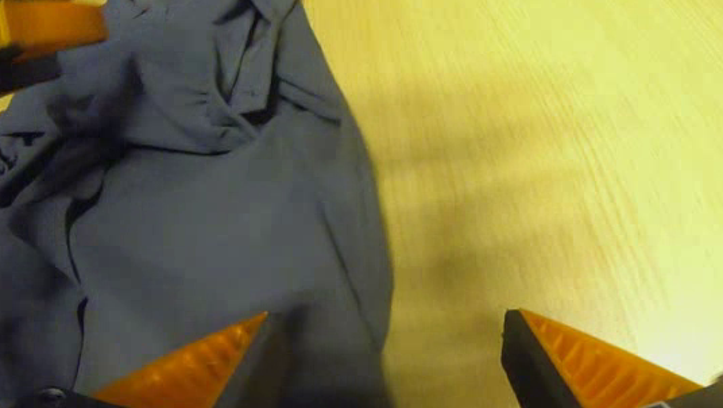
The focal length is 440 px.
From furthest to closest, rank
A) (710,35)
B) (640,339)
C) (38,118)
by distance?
(38,118), (710,35), (640,339)

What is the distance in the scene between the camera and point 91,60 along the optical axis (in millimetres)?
306

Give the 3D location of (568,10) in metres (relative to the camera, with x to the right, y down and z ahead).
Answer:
(0.151, -0.154, 0.257)

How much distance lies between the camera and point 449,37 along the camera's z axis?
0.28 metres

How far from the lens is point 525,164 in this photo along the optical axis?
0.745 ft

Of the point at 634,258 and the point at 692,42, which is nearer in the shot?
the point at 634,258

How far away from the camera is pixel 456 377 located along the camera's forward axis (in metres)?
0.20

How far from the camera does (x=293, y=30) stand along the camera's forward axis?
12.16 inches

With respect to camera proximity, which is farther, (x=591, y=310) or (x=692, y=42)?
(x=692, y=42)

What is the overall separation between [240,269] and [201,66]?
158mm

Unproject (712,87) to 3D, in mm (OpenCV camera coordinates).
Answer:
(226, -74, 199)

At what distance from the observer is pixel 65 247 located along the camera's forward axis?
0.810 feet

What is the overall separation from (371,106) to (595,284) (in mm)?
184

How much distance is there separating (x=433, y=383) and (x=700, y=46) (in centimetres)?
29.5

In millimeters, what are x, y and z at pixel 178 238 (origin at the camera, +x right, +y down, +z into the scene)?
(-111, 27, 247)

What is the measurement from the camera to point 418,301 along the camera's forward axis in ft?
0.71

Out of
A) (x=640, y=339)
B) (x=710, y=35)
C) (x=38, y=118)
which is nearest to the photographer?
(x=640, y=339)

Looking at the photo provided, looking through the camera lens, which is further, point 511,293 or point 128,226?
point 128,226

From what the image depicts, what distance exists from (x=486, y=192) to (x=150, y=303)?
0.21 meters

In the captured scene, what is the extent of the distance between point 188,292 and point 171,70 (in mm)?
172

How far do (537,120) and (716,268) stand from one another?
145mm

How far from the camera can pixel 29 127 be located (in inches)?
13.84

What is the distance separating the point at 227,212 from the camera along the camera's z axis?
0.823 feet
